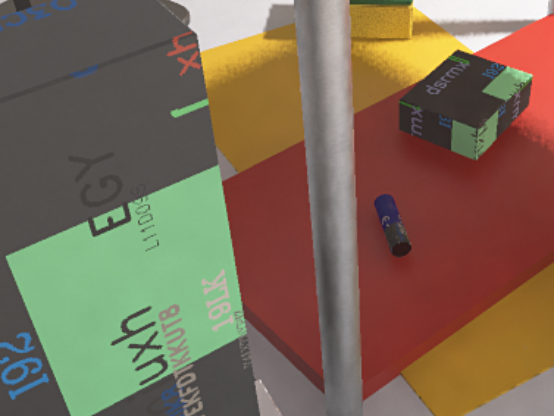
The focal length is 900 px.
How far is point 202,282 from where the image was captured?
0.922 ft

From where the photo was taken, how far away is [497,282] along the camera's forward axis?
1.864ft

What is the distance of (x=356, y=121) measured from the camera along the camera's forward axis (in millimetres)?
713

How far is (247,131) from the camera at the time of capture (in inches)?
28.94

